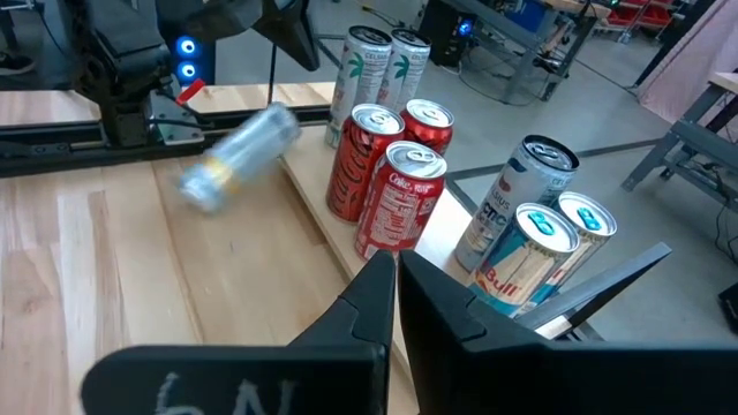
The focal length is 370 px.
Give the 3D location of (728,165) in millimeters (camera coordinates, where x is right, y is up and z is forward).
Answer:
(2044, 217, 2099)

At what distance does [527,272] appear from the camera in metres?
0.29

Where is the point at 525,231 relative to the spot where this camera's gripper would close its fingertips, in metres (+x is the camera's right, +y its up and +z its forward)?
(0.109, -0.002, 0.172)

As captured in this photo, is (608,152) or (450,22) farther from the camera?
(450,22)

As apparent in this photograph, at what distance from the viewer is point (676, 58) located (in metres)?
3.53

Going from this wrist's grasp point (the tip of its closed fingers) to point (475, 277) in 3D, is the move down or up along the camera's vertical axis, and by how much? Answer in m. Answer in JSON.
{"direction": "down", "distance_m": 0.047}

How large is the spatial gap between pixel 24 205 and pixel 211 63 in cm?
165.6

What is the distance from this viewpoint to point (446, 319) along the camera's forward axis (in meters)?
0.07

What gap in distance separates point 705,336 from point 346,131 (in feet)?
6.96

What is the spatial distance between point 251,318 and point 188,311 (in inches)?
2.33

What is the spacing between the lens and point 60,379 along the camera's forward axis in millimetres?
291

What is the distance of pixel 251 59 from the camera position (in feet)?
8.48

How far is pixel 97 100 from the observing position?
1.374ft

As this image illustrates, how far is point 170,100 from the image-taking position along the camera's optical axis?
20.48 inches

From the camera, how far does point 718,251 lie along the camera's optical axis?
2.20m

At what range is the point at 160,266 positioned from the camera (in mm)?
383

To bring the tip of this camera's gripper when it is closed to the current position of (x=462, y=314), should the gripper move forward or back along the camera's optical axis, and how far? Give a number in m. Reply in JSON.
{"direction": "back", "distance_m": 0.041}

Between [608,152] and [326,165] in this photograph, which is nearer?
[326,165]

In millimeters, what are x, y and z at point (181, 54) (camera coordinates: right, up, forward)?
(-853, 691, 1724)

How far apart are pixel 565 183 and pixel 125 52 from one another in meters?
0.45

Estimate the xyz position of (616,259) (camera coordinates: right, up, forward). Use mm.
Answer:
(1298, -290, 1930)

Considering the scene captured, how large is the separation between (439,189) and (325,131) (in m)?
0.27

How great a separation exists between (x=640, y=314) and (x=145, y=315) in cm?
200.2

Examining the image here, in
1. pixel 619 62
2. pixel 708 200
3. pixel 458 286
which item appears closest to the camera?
pixel 458 286

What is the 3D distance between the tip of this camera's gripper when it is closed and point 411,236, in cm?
25.3

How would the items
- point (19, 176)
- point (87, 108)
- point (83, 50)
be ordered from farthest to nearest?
point (87, 108) > point (19, 176) > point (83, 50)

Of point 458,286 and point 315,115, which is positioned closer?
point 458,286
